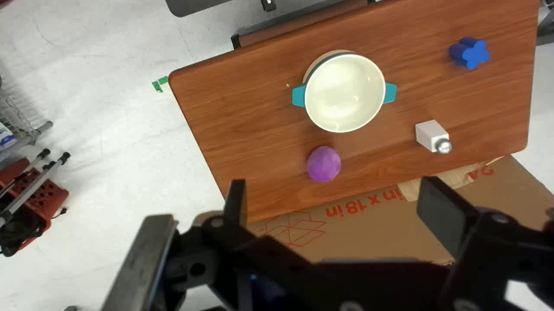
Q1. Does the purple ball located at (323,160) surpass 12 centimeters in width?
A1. No

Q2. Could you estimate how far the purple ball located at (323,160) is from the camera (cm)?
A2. 58.4 centimeters

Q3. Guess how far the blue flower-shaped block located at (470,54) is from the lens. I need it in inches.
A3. 19.2 inches

